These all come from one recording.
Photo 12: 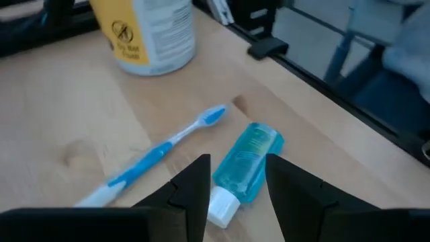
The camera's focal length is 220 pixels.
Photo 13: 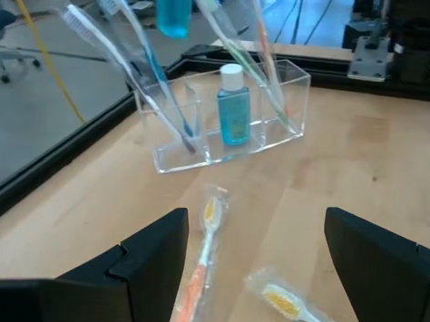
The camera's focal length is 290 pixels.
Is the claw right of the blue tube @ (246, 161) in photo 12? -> No.
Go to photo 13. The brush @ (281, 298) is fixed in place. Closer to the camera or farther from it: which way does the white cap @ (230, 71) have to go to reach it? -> Closer.
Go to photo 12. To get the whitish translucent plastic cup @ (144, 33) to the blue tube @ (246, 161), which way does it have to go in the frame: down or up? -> Down.
